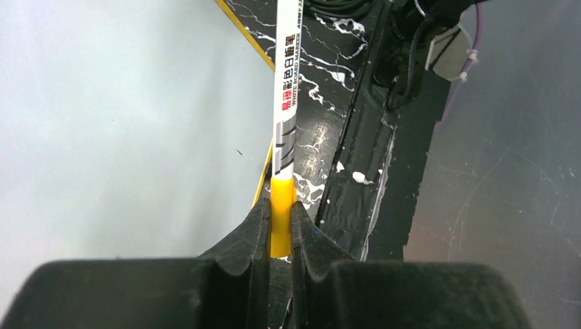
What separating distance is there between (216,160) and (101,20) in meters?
0.134

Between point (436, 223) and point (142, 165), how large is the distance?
0.363 m

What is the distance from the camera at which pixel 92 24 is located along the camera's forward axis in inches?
6.19

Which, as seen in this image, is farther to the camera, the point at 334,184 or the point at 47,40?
the point at 334,184

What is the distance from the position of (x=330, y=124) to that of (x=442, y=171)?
0.554 feet

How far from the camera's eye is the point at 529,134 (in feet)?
1.431

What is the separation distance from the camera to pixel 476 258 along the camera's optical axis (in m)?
0.396

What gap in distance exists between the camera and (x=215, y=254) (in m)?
0.078

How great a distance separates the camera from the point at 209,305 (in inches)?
1.33

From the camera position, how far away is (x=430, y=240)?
0.387 m

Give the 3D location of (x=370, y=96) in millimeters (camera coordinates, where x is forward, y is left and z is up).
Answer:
(400, -115, 96)

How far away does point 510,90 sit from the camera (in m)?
0.439

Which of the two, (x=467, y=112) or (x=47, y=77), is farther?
(x=467, y=112)

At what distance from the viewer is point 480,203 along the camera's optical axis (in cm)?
40.7

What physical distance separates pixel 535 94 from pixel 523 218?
0.193m

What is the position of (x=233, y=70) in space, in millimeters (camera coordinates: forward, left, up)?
(264, 46, 86)

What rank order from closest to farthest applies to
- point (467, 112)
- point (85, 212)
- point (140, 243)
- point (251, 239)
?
1. point (251, 239)
2. point (85, 212)
3. point (140, 243)
4. point (467, 112)

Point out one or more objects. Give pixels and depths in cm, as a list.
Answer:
- marker [286, 103]: 12.5 cm
